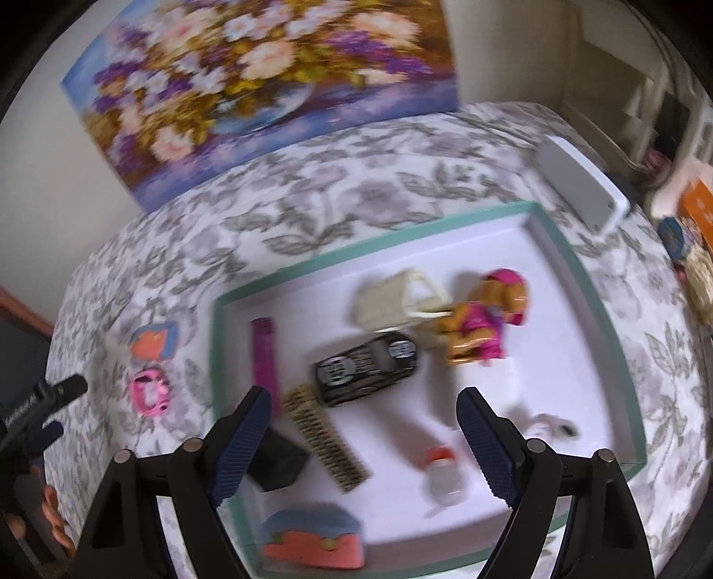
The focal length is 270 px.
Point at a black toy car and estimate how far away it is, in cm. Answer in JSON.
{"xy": [347, 377], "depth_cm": 16.3}
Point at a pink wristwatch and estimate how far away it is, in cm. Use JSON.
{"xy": [154, 378], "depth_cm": 21.4}
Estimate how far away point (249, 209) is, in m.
0.294
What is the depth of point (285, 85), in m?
0.261
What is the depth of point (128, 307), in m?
0.278
